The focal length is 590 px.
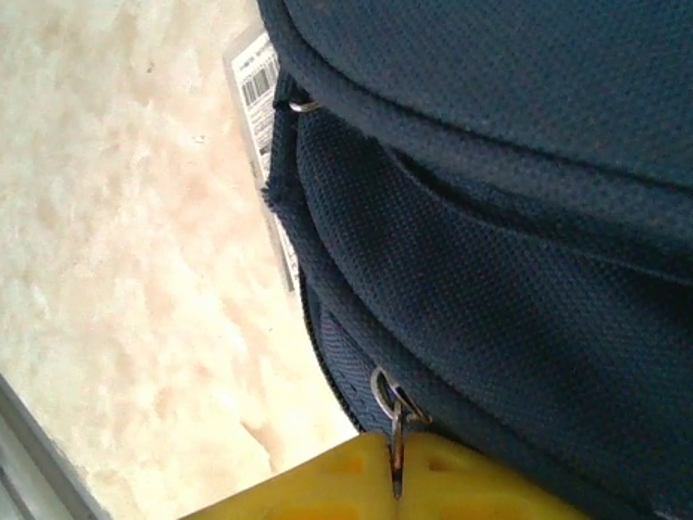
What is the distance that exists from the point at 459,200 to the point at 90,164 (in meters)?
0.286

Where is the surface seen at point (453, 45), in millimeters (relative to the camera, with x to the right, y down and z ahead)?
(13, -25, 67)

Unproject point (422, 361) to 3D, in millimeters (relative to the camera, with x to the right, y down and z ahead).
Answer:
(10, 14, 80)

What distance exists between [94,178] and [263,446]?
174 millimetres

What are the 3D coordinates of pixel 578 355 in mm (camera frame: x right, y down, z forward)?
(27, 11, 67)

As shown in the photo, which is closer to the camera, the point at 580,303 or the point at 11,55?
the point at 580,303

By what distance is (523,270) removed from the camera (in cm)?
7.2

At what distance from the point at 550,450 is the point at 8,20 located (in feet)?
1.452

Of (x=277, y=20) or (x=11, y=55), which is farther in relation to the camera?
(x=11, y=55)

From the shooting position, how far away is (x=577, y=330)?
0.067 metres

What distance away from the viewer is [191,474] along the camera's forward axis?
0.250 m

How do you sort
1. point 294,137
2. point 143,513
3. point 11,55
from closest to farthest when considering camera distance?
point 294,137, point 143,513, point 11,55

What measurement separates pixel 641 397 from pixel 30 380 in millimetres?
348

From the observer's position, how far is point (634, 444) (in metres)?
0.063

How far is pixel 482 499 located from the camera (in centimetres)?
7.0

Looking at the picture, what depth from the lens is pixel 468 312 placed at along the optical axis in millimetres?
76

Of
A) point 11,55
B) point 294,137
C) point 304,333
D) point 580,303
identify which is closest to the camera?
point 580,303

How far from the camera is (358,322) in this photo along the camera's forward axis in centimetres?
8.5

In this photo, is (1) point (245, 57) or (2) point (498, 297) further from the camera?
(1) point (245, 57)

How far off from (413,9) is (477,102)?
17 mm

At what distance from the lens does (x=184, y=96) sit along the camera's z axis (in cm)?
27.2

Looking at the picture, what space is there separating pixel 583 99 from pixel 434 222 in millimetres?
28

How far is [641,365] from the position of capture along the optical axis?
0.063m
